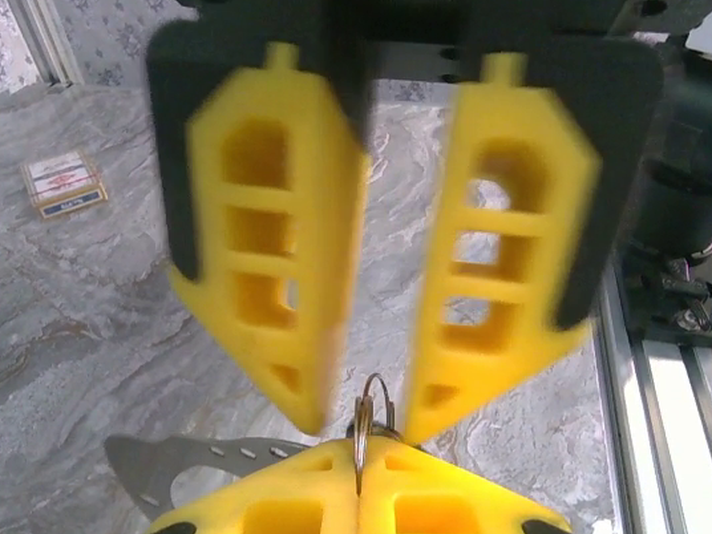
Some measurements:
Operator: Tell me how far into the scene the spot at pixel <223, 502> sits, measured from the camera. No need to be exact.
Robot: about 68mm
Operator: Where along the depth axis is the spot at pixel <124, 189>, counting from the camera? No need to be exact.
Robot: about 494mm
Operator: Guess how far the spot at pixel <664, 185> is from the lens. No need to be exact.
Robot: about 346mm
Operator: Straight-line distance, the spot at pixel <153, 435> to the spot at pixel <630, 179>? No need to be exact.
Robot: about 293mm
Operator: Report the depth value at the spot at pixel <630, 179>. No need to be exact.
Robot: about 69mm
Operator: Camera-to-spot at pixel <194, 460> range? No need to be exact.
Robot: about 282mm
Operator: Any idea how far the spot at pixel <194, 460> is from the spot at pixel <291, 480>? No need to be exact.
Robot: about 235mm
